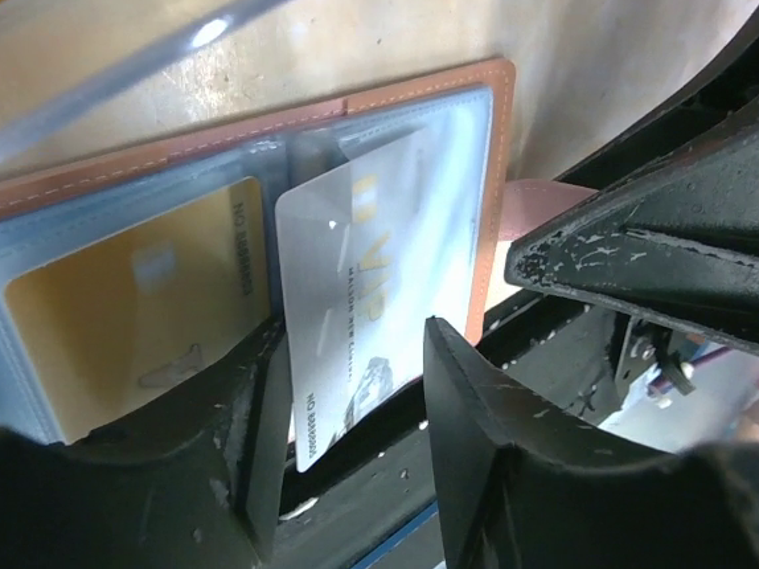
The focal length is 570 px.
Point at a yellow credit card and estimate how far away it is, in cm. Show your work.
Location: (136, 310)
Edges: (32, 364), (267, 261)
Size in the image = sqrt((267 - 32)**2 + (364 - 261)**2) = 257 px
Actual size ~ 5.4 cm
Distance from the camera = focal length * actual size / size in the image = 570 * 5.4 / 257 = 12.0 cm
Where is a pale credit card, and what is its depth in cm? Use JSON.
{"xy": [378, 221], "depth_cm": 14.8}
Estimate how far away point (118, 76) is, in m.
0.104
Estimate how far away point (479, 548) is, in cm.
7.7
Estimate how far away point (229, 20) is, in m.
0.111
